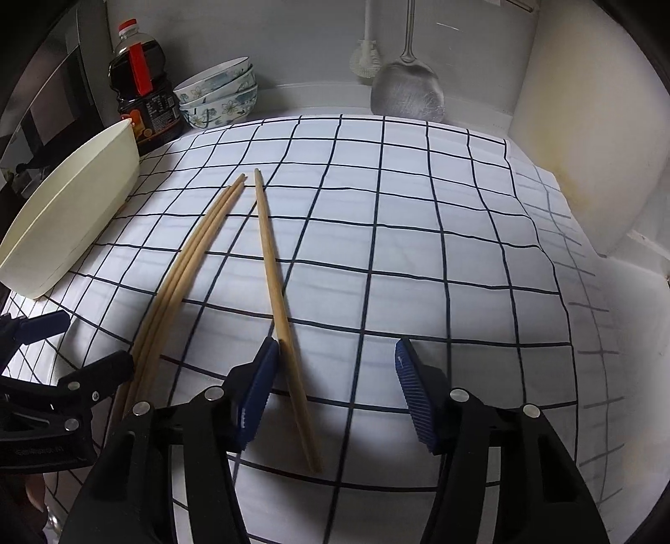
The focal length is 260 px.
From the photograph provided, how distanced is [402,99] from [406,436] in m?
0.324

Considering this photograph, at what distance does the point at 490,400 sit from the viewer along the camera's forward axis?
0.105 metres

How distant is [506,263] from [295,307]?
0.466 feet

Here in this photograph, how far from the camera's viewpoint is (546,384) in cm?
10.3

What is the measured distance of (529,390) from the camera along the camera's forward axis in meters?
0.104

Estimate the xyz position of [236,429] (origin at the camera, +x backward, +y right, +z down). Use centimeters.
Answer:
(-6.3, -2.9, 4.2)

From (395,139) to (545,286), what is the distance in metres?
0.194

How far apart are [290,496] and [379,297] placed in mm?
113

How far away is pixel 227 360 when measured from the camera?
0.122m

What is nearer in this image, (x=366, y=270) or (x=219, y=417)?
(x=219, y=417)

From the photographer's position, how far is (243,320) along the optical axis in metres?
0.135

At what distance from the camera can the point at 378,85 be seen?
0.235m

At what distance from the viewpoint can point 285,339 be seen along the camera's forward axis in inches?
5.00

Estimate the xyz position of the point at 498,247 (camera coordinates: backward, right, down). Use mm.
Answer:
(-157, 117, -27)

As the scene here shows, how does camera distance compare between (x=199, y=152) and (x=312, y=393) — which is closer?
(x=312, y=393)

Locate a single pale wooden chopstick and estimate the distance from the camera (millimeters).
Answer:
(272, 268), 152 millimeters

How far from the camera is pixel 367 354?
125 mm

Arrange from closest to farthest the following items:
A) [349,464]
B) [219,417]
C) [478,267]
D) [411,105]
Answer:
[219,417]
[349,464]
[478,267]
[411,105]
